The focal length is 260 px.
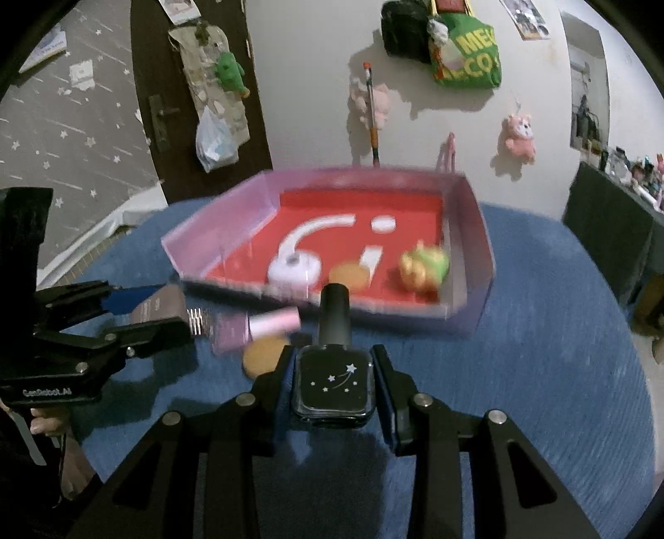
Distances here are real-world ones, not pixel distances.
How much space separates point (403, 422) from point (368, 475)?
8.4cm

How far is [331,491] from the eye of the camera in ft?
0.36

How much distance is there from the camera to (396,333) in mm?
194

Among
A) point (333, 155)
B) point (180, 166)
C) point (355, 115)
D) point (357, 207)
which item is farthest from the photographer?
point (333, 155)

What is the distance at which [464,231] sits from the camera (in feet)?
0.83

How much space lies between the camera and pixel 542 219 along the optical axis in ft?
1.03

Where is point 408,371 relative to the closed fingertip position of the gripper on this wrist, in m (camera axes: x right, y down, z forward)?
(0.052, 0.022, 0.038)

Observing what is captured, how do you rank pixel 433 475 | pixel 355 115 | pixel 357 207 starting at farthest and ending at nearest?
pixel 355 115
pixel 357 207
pixel 433 475

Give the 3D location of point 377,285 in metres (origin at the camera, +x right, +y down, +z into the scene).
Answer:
(0.042, -0.002, 0.237)

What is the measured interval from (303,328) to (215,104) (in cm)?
121.2

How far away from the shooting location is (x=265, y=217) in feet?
1.28

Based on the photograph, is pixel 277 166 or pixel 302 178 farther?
pixel 277 166

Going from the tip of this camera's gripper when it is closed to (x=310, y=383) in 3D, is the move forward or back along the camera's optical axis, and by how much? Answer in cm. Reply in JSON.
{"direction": "back", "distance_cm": 3.0}

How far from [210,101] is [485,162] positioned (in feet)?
4.48

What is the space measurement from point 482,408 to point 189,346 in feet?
0.81

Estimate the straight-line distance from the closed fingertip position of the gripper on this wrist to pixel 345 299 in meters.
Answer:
0.03

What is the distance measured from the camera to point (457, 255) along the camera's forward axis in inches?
10.07

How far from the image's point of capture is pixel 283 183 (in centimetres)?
38.6

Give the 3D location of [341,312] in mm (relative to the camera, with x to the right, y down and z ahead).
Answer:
(4, 13, 129)

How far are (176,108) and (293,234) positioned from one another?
3.209ft

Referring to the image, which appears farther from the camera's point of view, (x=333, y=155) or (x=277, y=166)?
(x=277, y=166)

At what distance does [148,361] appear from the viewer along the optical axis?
0.640ft

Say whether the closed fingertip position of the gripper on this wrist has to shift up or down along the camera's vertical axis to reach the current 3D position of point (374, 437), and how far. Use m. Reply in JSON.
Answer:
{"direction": "down", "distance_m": 0.055}

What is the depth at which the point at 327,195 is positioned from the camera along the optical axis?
1.192 ft

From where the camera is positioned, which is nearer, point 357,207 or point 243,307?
point 243,307

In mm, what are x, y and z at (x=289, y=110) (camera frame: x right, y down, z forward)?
(-250, -1016, 1186)

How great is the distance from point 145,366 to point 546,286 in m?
0.42
